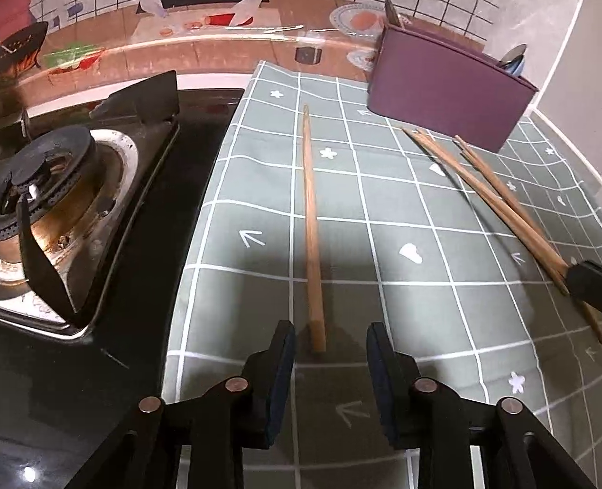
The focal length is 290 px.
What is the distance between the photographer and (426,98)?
263 mm

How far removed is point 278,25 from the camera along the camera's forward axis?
29.6cm

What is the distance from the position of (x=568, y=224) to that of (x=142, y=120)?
0.44 m

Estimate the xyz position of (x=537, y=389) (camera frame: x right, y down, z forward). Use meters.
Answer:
(0.138, 0.087, 0.115)

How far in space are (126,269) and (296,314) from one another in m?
0.10

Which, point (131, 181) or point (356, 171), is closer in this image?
point (131, 181)

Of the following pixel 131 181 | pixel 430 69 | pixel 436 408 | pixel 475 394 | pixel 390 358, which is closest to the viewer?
pixel 436 408

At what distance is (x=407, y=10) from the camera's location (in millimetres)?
268

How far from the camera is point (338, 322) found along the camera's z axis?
5.50 inches

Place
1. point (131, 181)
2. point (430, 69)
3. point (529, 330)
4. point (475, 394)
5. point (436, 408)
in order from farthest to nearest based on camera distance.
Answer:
point (430, 69), point (131, 181), point (529, 330), point (475, 394), point (436, 408)

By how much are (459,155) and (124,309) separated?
0.32 meters

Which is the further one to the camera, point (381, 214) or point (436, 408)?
point (381, 214)

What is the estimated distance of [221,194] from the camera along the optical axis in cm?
17.9

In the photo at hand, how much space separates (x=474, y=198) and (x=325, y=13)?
0.29 m

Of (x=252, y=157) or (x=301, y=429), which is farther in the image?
(x=252, y=157)

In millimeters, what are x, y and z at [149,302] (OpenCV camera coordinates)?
(-77, 28, 131)

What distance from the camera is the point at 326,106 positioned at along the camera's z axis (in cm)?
28.8

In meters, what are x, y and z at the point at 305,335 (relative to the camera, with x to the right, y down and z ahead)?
(0.002, 0.043, 0.133)

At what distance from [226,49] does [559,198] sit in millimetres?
463

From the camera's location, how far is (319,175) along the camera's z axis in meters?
0.21

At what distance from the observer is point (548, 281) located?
0.561 ft

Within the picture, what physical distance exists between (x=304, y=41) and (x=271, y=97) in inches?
4.63

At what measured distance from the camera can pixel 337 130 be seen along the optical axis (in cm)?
25.7
